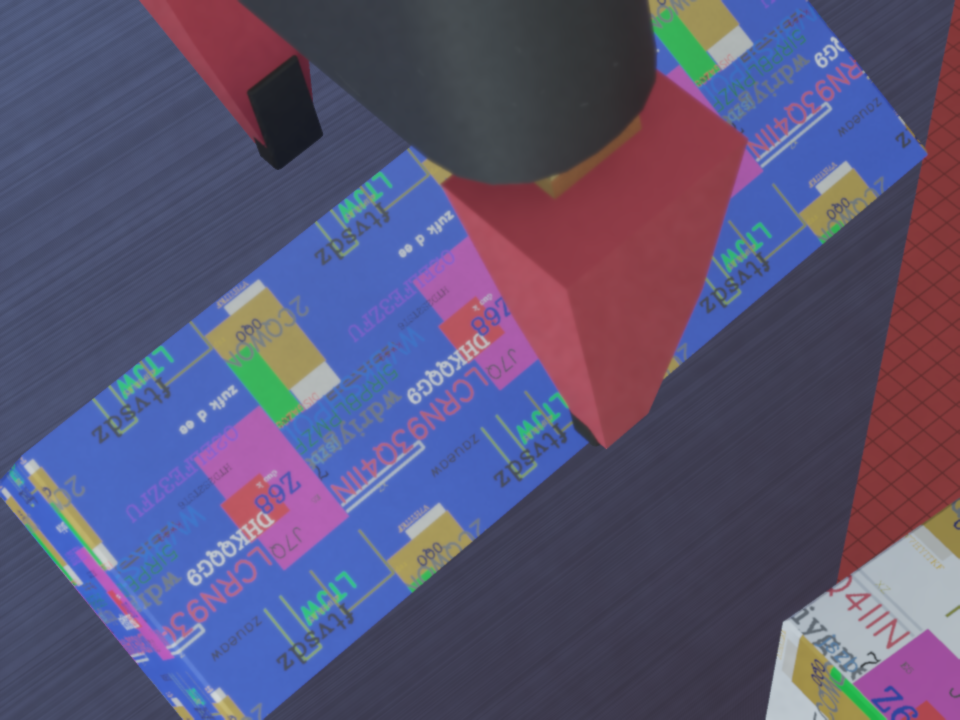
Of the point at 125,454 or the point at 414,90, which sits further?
the point at 125,454

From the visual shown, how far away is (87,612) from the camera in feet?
3.58

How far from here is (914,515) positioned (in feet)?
6.31

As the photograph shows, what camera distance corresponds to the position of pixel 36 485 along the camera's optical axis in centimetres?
55.8

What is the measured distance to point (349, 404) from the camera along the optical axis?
1.867ft

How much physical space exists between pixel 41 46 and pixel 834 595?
1.112 ft

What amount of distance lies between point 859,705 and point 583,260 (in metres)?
0.19

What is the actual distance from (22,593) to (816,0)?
16.10 inches

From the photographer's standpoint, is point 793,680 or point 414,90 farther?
point 793,680

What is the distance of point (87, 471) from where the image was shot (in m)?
0.56

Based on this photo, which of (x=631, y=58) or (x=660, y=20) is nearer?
(x=631, y=58)

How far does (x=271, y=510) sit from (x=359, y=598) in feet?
0.08

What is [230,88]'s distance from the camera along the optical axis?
1.949ft

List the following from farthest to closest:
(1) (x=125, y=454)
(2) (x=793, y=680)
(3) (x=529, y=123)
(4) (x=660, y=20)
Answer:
(2) (x=793, y=680), (4) (x=660, y=20), (1) (x=125, y=454), (3) (x=529, y=123)

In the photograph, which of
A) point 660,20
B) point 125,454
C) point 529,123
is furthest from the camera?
point 660,20

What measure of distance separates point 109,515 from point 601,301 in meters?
0.12

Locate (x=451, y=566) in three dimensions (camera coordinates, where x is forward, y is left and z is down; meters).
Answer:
(1.291, 0.013, 0.092)

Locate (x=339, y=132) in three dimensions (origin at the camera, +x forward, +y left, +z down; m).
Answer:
(1.004, 0.049, -0.079)

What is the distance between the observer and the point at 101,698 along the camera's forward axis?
114.2cm

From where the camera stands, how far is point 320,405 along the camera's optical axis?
1.862 ft

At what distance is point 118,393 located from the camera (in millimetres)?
558

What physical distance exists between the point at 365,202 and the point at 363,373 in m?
0.03

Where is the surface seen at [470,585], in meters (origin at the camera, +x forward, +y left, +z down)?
(1.318, 0.004, 0.103)
